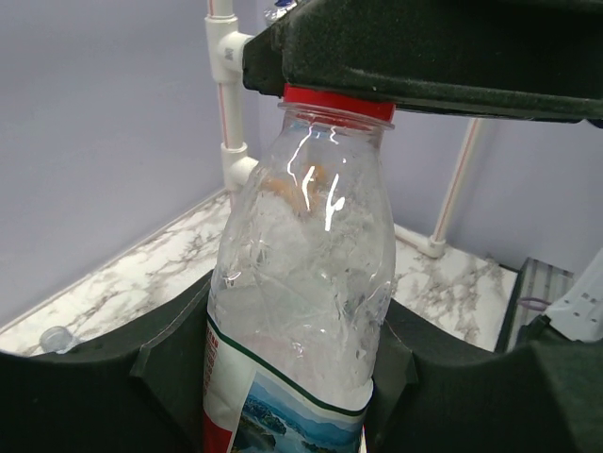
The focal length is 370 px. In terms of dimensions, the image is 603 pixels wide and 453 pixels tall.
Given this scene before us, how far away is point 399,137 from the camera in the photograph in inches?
32.99

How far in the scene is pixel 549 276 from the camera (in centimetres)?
78.4

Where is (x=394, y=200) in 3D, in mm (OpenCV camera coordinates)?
(226, -77, 930)

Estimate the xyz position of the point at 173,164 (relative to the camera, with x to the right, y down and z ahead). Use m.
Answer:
(-0.292, -0.148, 0.823)

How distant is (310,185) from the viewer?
0.093 meters

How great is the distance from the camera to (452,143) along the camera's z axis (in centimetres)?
77.4

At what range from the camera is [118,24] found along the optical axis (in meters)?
0.603

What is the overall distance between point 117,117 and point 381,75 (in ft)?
2.335

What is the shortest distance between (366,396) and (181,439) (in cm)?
4.8

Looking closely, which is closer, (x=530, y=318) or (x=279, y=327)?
(x=279, y=327)

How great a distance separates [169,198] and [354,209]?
0.826 meters

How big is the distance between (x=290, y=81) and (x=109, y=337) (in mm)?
69

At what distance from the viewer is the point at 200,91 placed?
80.7 cm

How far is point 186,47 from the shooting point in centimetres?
73.3

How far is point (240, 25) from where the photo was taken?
0.834m

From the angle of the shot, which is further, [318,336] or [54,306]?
[54,306]

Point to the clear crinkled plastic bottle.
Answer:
(306, 274)

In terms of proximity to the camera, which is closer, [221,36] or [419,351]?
[419,351]
